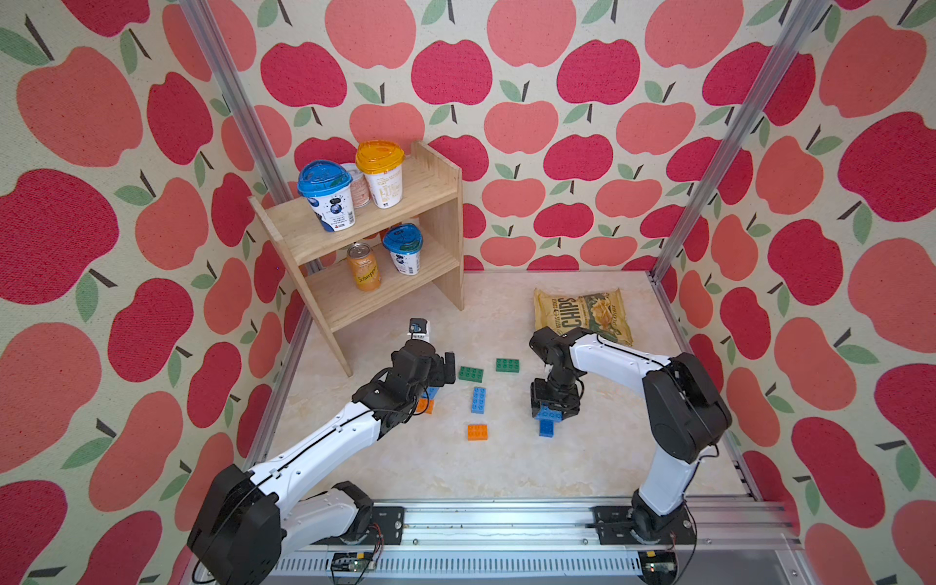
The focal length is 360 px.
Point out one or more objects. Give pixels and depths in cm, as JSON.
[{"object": "orange square lego brick", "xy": [475, 432], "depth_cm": 87.1}, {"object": "pink yogurt cup behind", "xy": [363, 199], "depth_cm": 76.0}, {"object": "wooden two-tier shelf", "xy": [433, 205], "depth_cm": 78.5}, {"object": "aluminium front rail", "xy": [458, 538], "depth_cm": 74.9}, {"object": "orange lid yogurt cup", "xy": [386, 189], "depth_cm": 72.2}, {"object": "orange soda can", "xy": [363, 264], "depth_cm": 81.8}]
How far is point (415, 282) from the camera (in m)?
0.924
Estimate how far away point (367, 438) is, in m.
0.550
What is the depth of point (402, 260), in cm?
88.6
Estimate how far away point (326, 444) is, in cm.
49.6
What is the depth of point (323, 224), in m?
0.692
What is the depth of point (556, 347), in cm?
70.9
